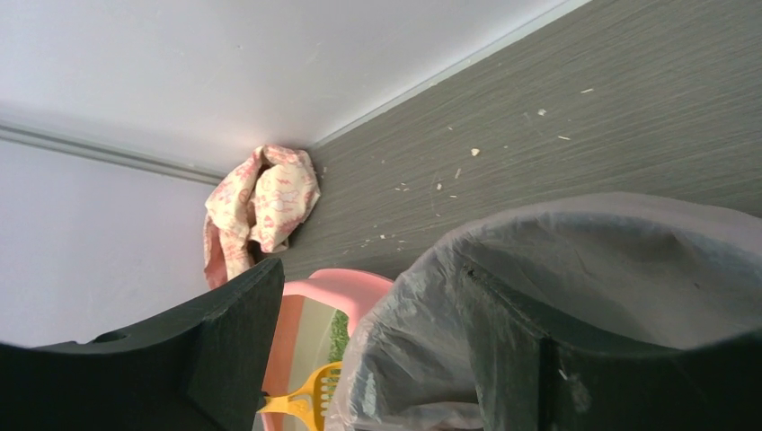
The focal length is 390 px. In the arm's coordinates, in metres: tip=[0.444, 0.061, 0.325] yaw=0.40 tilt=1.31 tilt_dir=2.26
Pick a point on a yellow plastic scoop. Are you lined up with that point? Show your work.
Yellow plastic scoop: pixel (303, 404)
Where the gripper would land if it went straight down: (449, 281)
Offset right in the picture ~ -0.351 m
Offset up in the picture ~ -0.100 m
Picture right, in the arm's axes = (cos(yaw), sin(yaw)) = (cos(0.40), sin(0.40)) = (0.921, 0.389)
Picture up, in the arm's axes = (-sin(yaw), cos(yaw)) = (-0.389, 0.921)
Move = offset right * picture right + offset up * picture up = -0.351 * (0.921, 0.389) + (-0.100) * (-0.389, 0.921) = (-0.284, -0.229) m
Target = tip + move = (0.444, 0.061) + (-0.284, -0.229) = (0.160, -0.168) m
Distance to move = sqrt((-0.284)**2 + (-0.229)**2) = 0.365 m
Lined up (within 0.02 m)? 0.365 >= 0.02, so no
